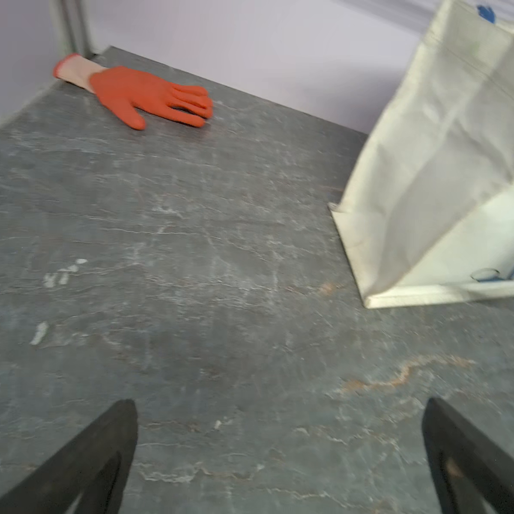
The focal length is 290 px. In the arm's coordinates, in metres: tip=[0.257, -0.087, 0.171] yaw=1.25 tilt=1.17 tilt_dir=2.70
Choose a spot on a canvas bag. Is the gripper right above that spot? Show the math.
Canvas bag: at (503, 147)
Going straight down, the gripper lands at: (210, 465)
Offset right in the image ≈ 0.170 m
Offset up in the image ≈ 0.171 m
Image right, in the arm's axes = (cos(yaw), sin(yaw)) = (cos(1.25), sin(1.25)) = (0.315, 0.949)
Image up, in the arm's axes = (-sin(yaw), cos(yaw)) = (-0.949, 0.315)
Move = offset right × image right + offset up × image up = 0.170 × (0.315, 0.949) + 0.171 × (-0.949, 0.315) = (-0.109, 0.215) m
New position = tip + move = (0.257, -0.087) + (-0.109, 0.215) = (0.148, 0.128) m
Length of the move = √((-0.109)² + 0.215²) = 0.241 m
Lined up (within 0.02 m)? 0.241 ≥ 0.02, so no
